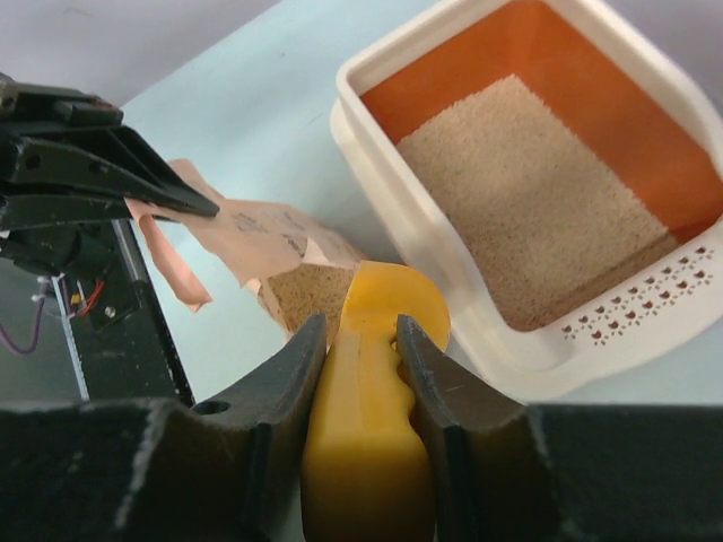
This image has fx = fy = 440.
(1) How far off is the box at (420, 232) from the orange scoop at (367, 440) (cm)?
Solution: 34.7 cm
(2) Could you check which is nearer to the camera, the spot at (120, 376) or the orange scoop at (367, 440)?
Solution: The orange scoop at (367, 440)
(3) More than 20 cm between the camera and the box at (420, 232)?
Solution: Yep
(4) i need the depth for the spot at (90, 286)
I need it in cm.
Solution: 62.4 cm
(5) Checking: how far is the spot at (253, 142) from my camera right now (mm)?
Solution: 644 mm
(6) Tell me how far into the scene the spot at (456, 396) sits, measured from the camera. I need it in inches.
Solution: 3.2 in
